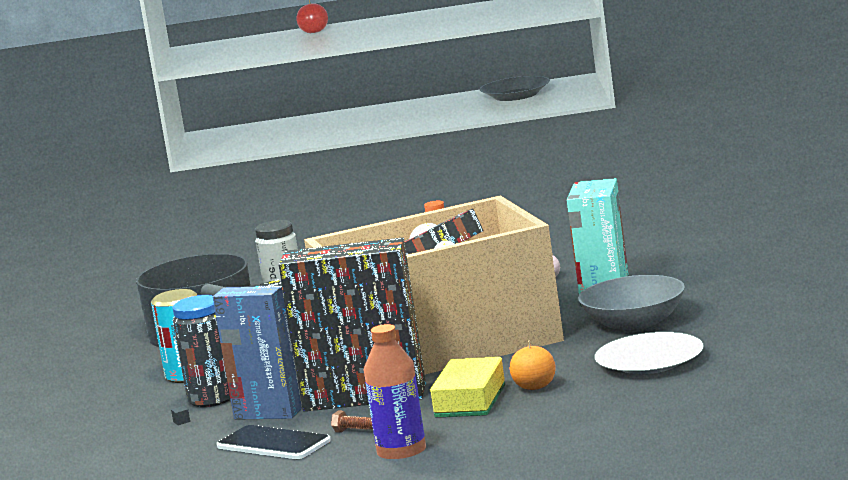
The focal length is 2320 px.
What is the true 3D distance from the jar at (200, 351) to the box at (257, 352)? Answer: 0.4 ft
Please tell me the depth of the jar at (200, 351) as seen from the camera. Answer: 10.4 ft
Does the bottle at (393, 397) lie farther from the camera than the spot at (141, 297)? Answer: Nope
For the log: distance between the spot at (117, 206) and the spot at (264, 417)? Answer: 4.4 ft
